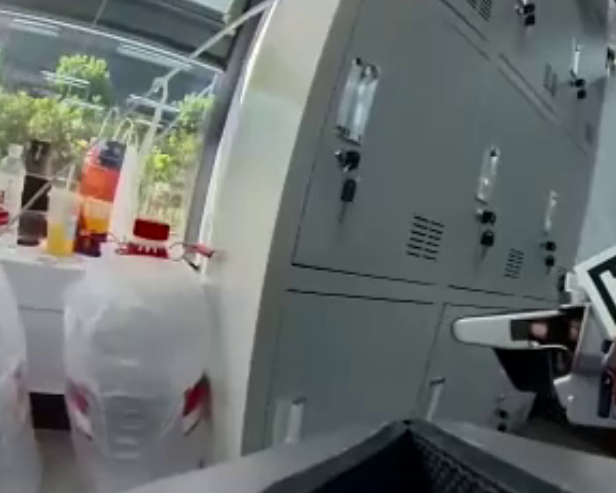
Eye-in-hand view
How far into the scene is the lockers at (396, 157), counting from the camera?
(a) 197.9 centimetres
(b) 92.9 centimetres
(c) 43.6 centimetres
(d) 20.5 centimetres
(c) 43.6 centimetres
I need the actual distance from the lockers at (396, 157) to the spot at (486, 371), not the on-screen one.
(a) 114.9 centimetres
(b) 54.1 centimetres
(b) 54.1 centimetres
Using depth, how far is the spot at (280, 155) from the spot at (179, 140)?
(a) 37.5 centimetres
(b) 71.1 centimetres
(b) 71.1 centimetres
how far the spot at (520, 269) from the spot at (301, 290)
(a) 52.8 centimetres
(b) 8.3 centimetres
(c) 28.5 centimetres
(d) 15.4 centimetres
(a) 52.8 centimetres
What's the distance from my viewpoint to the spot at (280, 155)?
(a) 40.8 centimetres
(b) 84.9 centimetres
(a) 40.8 centimetres
